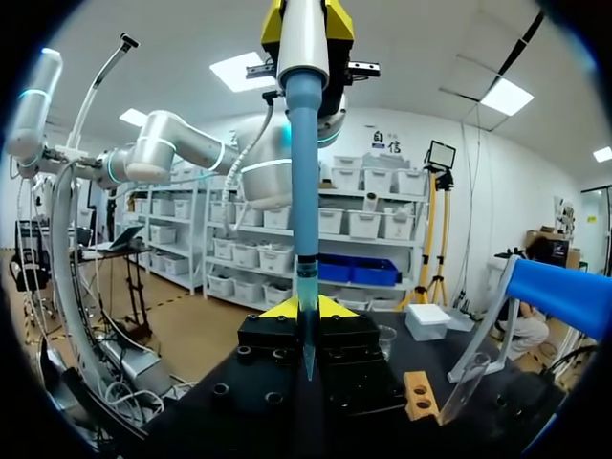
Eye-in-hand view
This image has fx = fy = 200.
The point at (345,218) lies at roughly 77.7 inches from the camera.
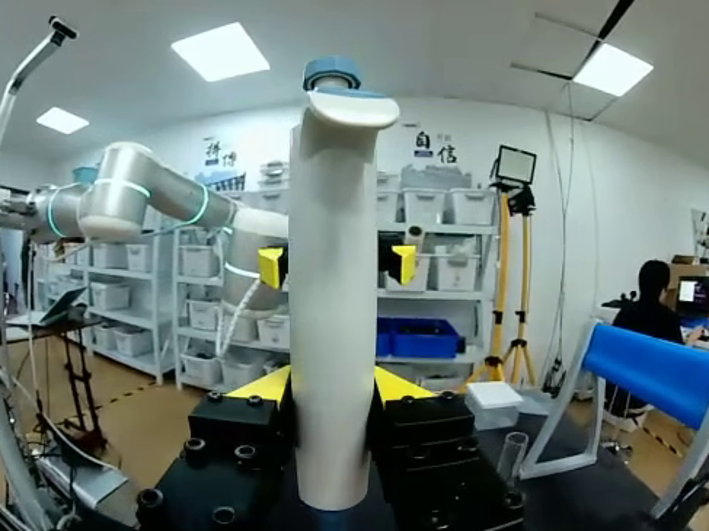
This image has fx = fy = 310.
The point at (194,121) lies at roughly 107.2 inches from the camera.
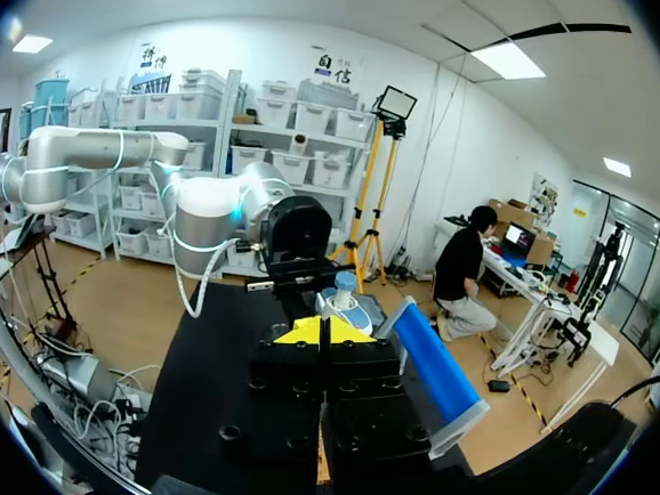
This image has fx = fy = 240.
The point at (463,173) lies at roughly 103.0 inches from the camera.
